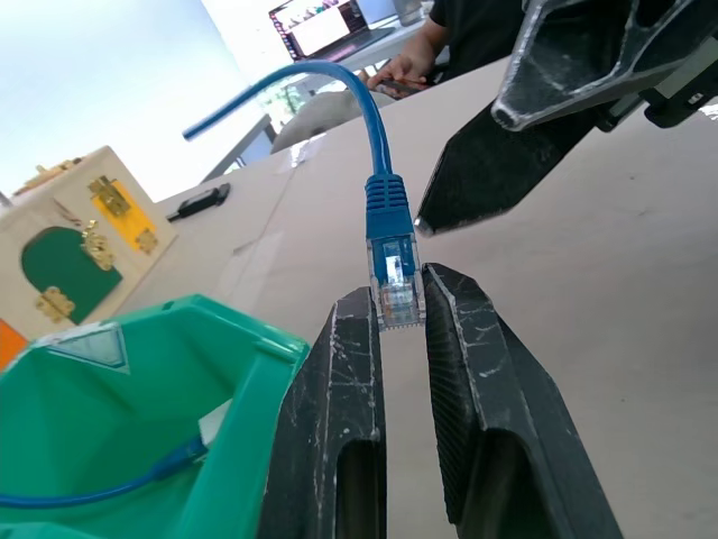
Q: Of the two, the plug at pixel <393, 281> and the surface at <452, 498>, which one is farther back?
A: The plug at pixel <393, 281>
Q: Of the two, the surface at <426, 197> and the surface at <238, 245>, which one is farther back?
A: The surface at <238, 245>
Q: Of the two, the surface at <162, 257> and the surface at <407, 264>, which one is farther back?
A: The surface at <162, 257>
